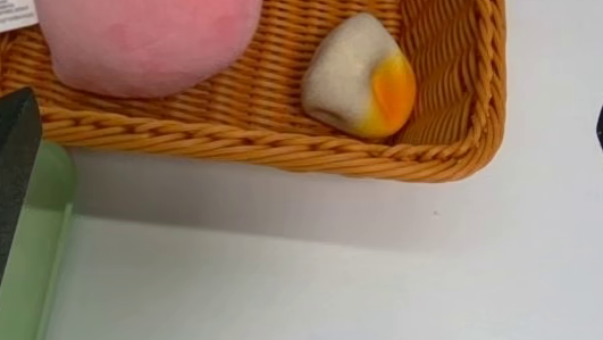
Operator: I want to know how far pixel x=128, y=28 is from the camera. Give it in m.
Robot: 0.344 m
Operator: What depth would a depth sensor at the camera report for pixel x=301, y=96, in m?
Robot: 0.420 m
Operator: Compute the depth of pixel x=356, y=182 in camera coordinates. Give it in m.
Robot: 0.420 m
Operator: Which object lies further away from the lens, pixel x=492, y=287 or pixel x=273, y=144?
Robot: pixel x=492, y=287
Operator: Estimate how far from the lens pixel x=368, y=170 is. Give it in m.
Robot: 0.325 m
Operator: distance from camera to pixel x=88, y=281, in m?
Robot: 0.382 m
Operator: How far apart are pixel x=88, y=281 and pixel x=301, y=96 in real space, point to point, in m?
Robot: 0.155 m
Operator: Q: distance between pixel x=368, y=170 and pixel x=356, y=182, in m?
Robot: 0.095 m
